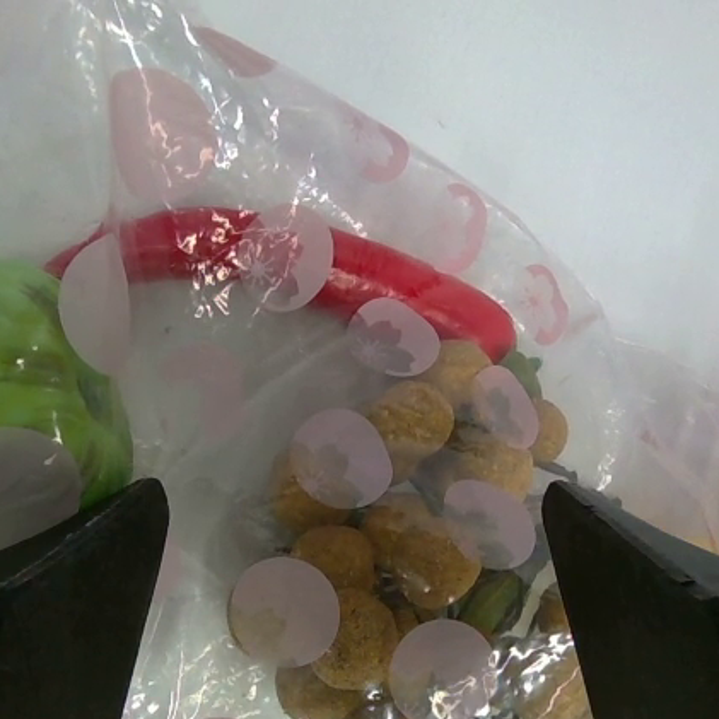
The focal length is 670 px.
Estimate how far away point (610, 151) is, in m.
0.284
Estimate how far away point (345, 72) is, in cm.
22.3
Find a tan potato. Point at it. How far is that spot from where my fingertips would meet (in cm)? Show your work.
Where the fingertips would meet: at (359, 502), depth ≈ 14.9 cm
Tan potato: at (337, 550), depth ≈ 15.8 cm
Ahead = object depth - fingertip depth = 15.8 - 14.9 = 0.9 cm
Right of the fingertips ≈ -0.5 cm
Down from the fingertips ≈ 1.3 cm
Distance = sqrt(ahead^2 + right^2 + down^2) = sqrt(0.9^2 + (-0.5)^2 + 1.3^2) = 1.7 cm
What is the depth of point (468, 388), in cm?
18.9
